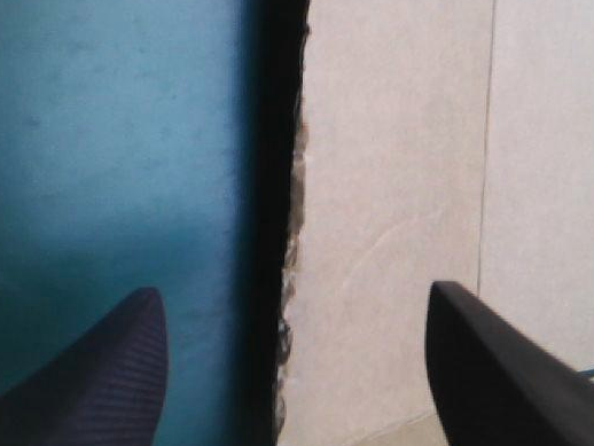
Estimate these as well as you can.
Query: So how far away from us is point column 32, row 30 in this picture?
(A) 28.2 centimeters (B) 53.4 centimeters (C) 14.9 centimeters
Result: C
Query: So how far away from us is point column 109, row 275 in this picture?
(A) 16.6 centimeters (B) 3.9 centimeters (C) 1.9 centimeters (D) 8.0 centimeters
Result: A
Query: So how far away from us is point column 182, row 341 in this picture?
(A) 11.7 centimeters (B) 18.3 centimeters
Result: B
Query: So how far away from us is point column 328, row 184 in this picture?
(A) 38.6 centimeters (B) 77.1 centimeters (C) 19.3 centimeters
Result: C
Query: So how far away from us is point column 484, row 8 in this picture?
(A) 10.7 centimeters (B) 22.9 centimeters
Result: B
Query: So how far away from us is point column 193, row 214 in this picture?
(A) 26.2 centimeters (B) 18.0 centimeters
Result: B
